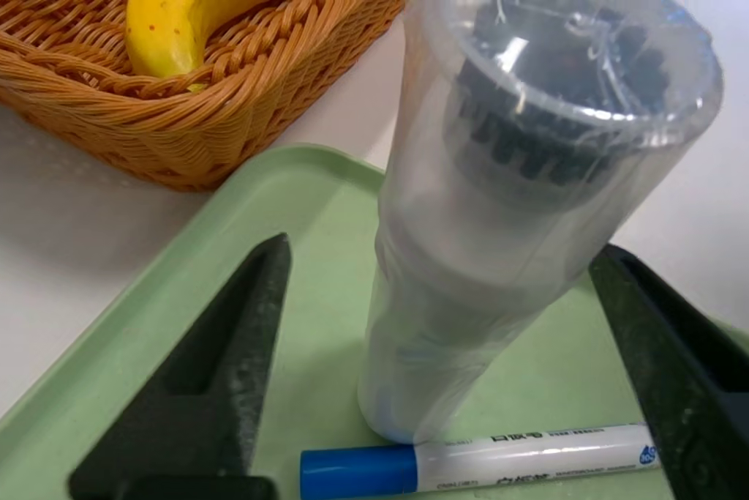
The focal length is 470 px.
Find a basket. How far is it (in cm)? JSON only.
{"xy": [262, 79], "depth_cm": 14.6}
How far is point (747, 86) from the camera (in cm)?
32.1
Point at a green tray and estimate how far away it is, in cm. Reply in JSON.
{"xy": [301, 192], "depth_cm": 22.8}
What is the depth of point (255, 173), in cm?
22.1
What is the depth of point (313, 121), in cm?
25.9
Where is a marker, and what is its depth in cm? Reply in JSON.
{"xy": [535, 456], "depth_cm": 16.1}
